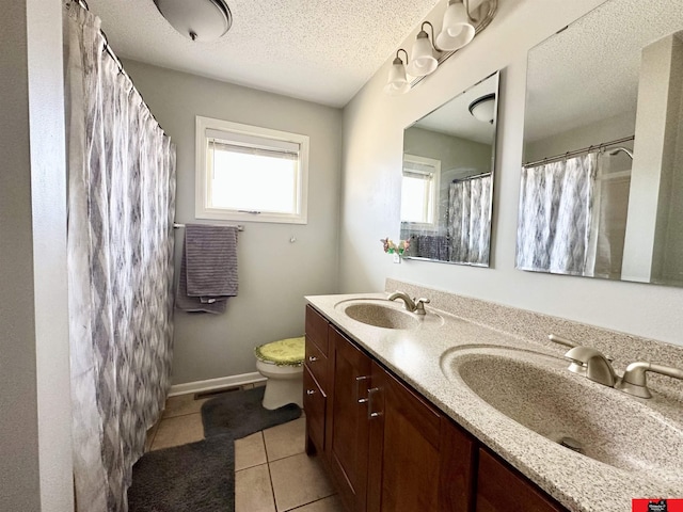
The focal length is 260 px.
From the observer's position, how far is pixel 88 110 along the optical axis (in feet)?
2.76

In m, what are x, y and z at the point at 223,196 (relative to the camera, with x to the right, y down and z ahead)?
(-0.94, -0.47, 2.09)

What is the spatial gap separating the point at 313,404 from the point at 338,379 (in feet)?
1.37

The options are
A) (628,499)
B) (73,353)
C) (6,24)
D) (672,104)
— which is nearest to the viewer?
(628,499)

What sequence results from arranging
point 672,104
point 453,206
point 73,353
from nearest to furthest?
1. point 672,104
2. point 73,353
3. point 453,206

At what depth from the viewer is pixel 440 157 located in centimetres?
138

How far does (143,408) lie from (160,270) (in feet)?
2.53

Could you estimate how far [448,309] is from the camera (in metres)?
1.25

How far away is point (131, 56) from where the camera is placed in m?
1.73

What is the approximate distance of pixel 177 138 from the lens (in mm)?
1919

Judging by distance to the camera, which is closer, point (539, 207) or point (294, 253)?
point (539, 207)

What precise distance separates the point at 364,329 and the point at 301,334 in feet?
4.91

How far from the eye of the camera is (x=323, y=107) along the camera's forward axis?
2.32 metres

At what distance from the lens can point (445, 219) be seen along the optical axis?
4.38 ft

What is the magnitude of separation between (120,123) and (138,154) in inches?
9.8

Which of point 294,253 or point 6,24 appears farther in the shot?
point 294,253

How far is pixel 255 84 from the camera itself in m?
2.04

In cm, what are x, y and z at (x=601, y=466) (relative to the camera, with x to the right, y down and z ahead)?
(40, 33, 40)

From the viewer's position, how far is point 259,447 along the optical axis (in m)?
1.50

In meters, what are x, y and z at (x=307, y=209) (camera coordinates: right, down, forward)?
(-0.30, -0.41, 2.31)

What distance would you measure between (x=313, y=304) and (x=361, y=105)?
5.37 ft

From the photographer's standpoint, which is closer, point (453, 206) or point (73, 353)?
point (73, 353)

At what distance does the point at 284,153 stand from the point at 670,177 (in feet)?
7.07
